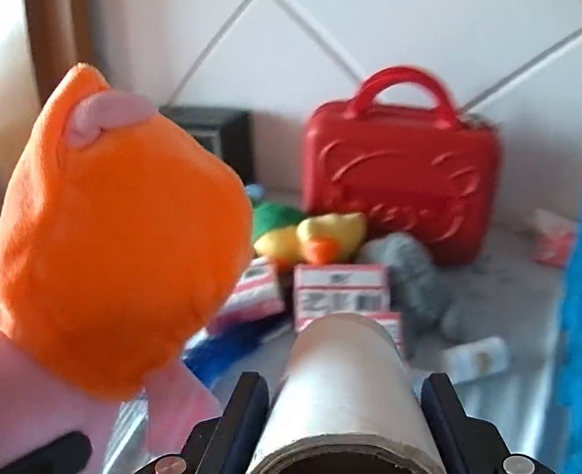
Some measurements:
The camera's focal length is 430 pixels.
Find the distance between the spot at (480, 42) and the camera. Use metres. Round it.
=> Roughly 0.62 m
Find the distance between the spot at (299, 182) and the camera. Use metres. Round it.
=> Roughly 0.90 m
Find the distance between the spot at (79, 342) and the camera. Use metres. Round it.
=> Roughly 0.13 m
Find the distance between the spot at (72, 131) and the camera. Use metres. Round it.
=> Roughly 0.12 m
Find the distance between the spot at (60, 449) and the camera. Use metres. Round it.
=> Roughly 0.12 m
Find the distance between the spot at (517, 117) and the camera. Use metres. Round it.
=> Roughly 0.65 m
